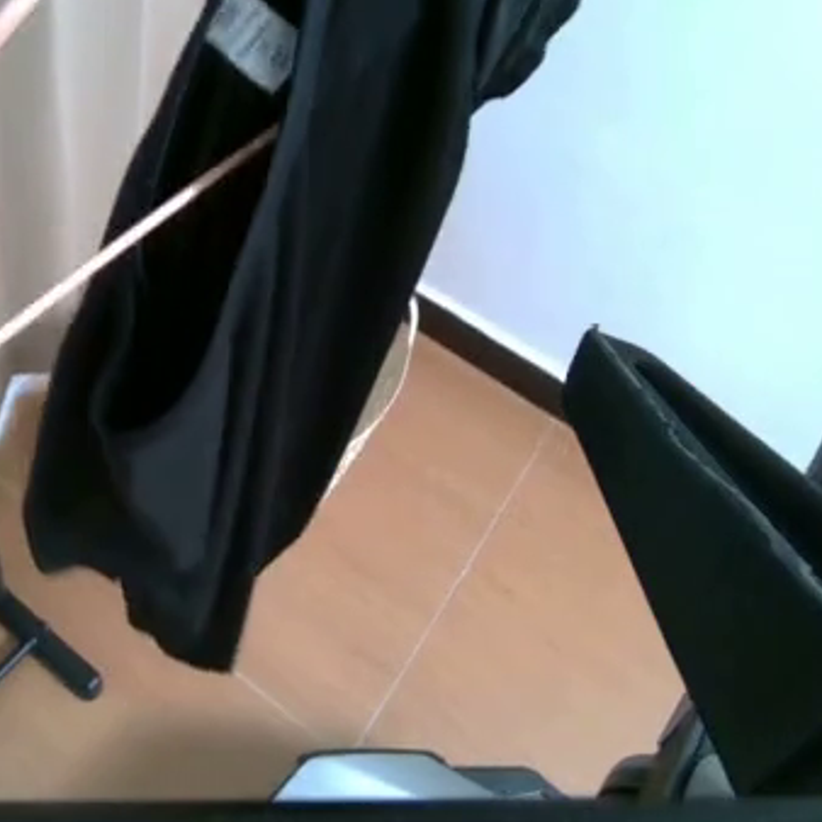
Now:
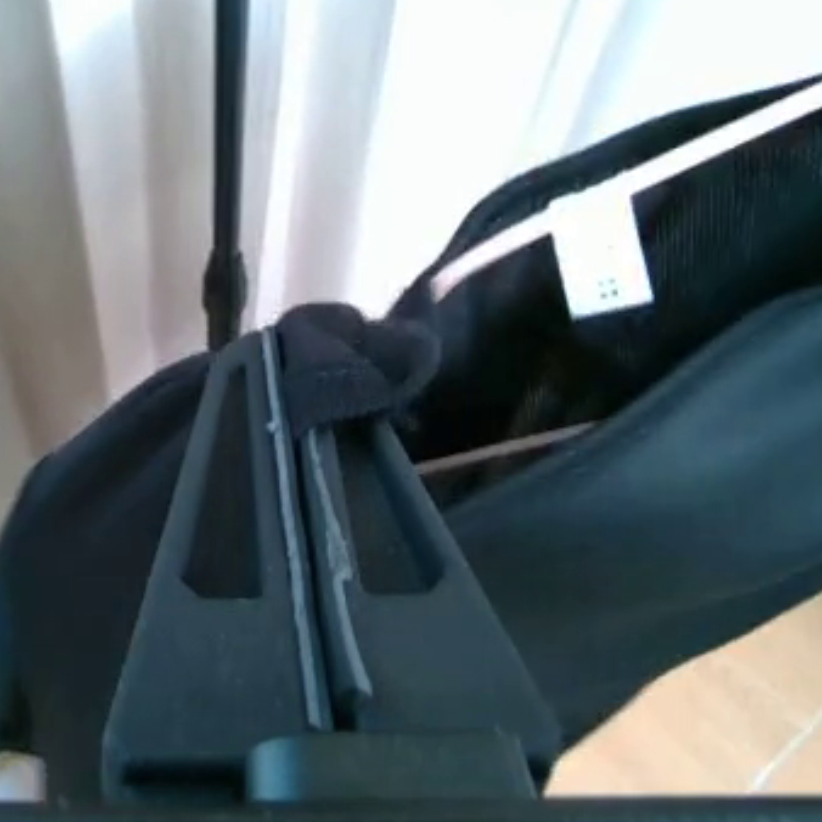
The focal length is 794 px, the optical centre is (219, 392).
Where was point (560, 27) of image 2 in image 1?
out of view
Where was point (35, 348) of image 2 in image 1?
out of view
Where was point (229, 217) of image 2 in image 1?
out of view
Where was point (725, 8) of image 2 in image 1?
out of view
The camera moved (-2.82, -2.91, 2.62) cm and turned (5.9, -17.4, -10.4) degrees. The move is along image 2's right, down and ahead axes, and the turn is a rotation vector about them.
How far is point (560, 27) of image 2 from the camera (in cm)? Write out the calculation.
In image 1: out of view, so can't triangulate
Depth by eye ≈ 89.2 cm
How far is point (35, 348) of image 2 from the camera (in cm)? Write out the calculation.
In image 1: out of view, so can't triangulate
Depth by eye ≈ 91.0 cm
